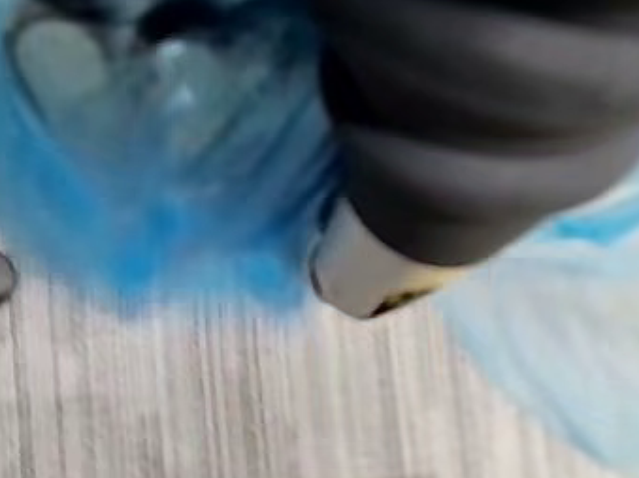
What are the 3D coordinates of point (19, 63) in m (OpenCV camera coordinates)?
(-0.055, -0.033, 0.100)

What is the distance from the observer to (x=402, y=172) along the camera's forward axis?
7.0 centimetres

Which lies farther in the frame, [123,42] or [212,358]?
[212,358]

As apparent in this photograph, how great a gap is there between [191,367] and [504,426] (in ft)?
1.551

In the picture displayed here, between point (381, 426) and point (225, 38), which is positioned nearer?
point (225, 38)

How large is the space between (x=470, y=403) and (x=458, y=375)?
44 mm

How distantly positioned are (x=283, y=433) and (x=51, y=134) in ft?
1.959

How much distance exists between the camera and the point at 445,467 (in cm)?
77.2

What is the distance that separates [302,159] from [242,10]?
2.8cm

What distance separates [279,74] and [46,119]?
2.01 inches

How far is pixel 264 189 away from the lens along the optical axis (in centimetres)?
11.3

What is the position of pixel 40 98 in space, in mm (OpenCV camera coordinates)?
(-54, -28, 106)

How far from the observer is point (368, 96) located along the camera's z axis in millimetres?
65

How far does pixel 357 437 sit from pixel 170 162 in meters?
0.651

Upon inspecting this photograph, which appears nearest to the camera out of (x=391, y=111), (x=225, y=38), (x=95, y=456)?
(x=391, y=111)

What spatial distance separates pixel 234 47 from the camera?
93 mm

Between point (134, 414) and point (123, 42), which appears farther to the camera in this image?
point (134, 414)

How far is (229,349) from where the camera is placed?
63.3 cm

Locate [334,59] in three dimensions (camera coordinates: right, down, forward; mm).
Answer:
(2, -22, 68)

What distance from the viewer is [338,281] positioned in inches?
4.02

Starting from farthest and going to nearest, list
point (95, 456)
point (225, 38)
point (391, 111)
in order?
point (95, 456), point (225, 38), point (391, 111)

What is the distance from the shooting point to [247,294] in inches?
5.62

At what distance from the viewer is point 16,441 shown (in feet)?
1.729
